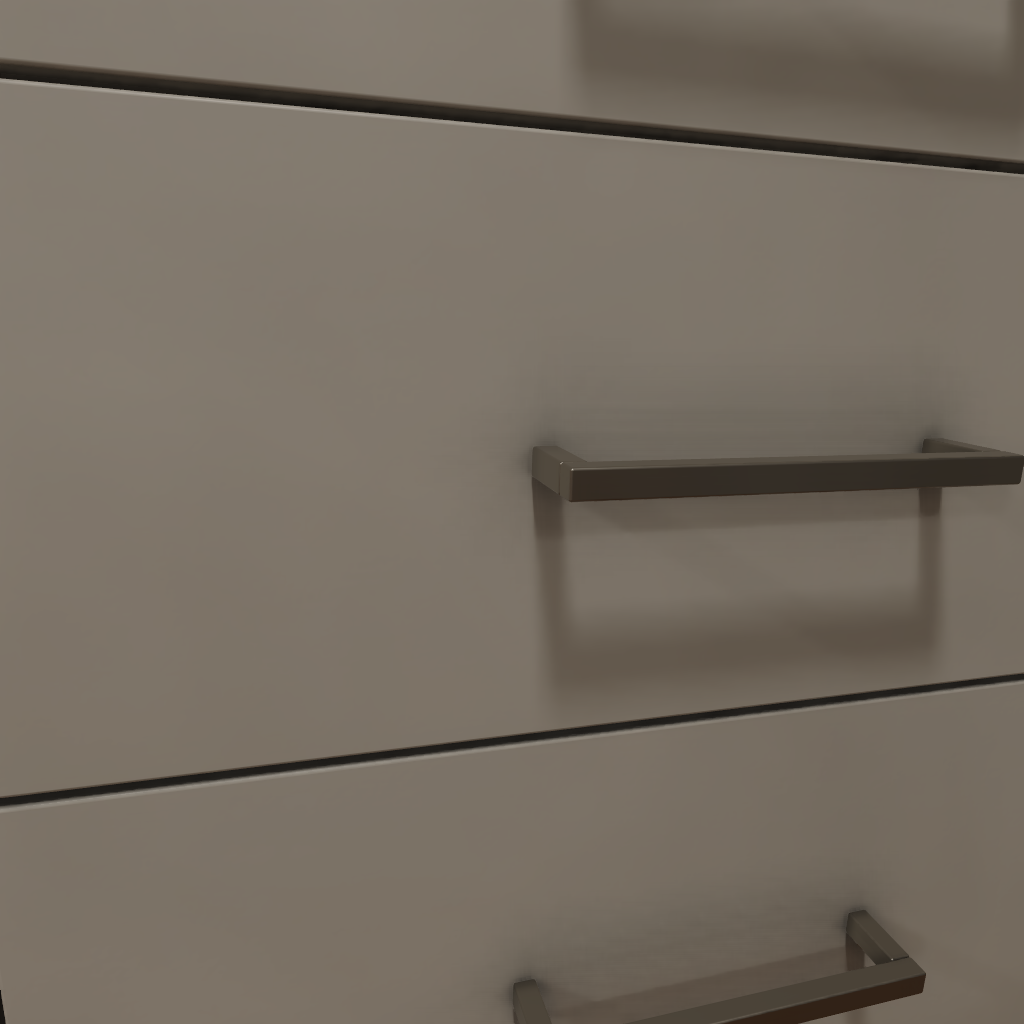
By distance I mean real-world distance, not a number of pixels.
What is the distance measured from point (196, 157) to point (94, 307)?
0.156ft

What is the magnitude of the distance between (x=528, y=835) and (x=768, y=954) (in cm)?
13.4

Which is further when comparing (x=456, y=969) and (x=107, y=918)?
(x=456, y=969)

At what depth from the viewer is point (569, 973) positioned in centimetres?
31.2

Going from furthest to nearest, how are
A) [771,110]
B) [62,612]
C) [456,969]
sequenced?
[456,969] → [771,110] → [62,612]

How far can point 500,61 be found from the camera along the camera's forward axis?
0.223 m

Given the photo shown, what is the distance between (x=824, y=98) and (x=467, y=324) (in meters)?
0.135

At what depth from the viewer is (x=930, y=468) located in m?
0.254

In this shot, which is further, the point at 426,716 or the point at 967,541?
the point at 967,541

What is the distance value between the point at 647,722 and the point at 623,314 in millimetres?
149

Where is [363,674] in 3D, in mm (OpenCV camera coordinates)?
(-48, 52, 257)

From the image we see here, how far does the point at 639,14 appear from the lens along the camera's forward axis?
9.05 inches

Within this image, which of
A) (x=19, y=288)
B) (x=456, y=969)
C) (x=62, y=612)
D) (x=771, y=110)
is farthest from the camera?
(x=456, y=969)

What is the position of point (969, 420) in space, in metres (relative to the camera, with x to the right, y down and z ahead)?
(0.171, -0.034, 0.298)

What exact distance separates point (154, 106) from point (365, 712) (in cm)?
18.3

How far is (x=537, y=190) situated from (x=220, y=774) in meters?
0.207

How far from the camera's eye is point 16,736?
23.2 centimetres

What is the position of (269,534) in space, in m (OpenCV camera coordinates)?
(-0.072, 0.007, 0.238)

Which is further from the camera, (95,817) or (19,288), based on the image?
(95,817)

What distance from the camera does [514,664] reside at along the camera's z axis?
0.271 m

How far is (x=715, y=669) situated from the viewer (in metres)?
0.295

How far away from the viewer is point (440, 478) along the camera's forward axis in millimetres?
248

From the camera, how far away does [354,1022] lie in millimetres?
290
